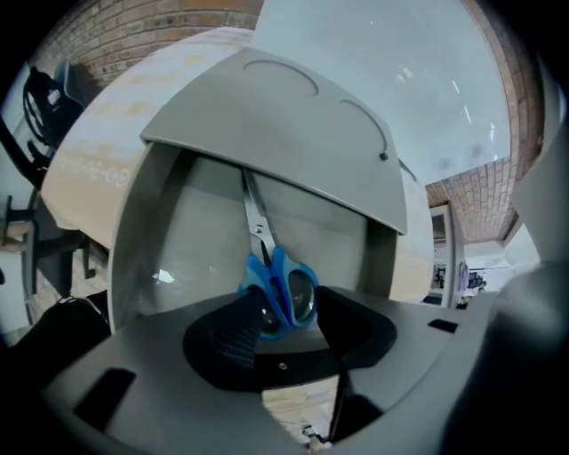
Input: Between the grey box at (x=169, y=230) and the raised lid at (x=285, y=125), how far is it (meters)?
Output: ~0.124 m.
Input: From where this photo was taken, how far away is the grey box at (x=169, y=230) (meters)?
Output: ~0.089 m.
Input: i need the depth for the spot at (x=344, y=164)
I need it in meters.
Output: ~0.099 m.
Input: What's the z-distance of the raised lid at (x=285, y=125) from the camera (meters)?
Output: ~0.087 m.
